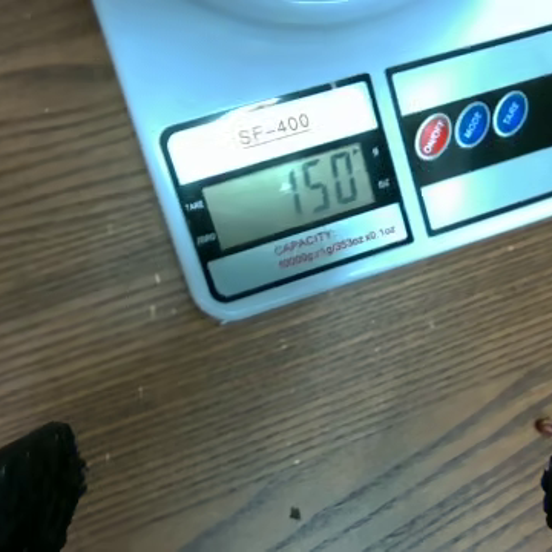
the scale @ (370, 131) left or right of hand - right
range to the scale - 16 cm
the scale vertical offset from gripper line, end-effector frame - 4 cm up
